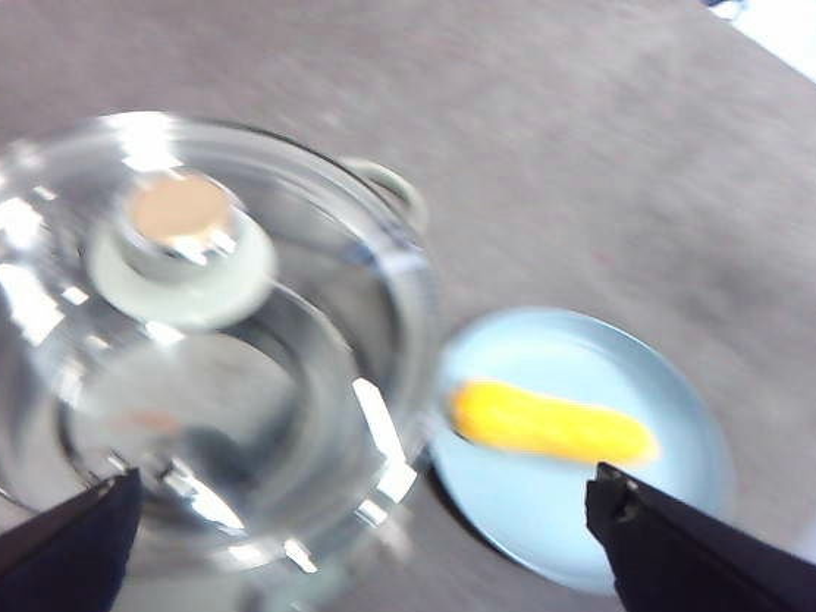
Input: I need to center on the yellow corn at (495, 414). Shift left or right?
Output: right
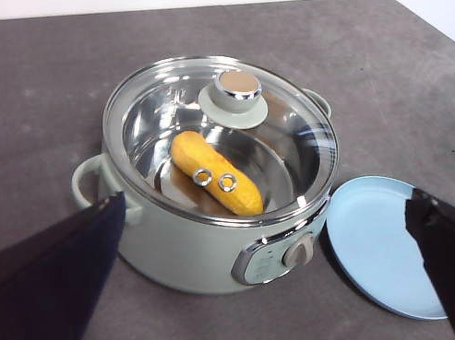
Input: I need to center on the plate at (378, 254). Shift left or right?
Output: right
